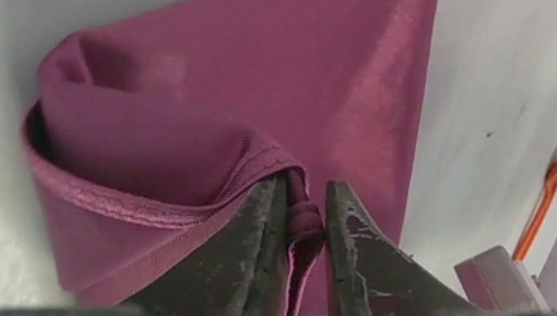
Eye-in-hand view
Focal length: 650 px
camera distance difference the spot at (480,157) vs the spot at (389,164) - 146 millimetres.
depth of the spot at (418,88) - 286 millimetres.
the spot at (489,11) z-depth - 348 millimetres.
range to the spot at (26,40) - 162 millimetres.
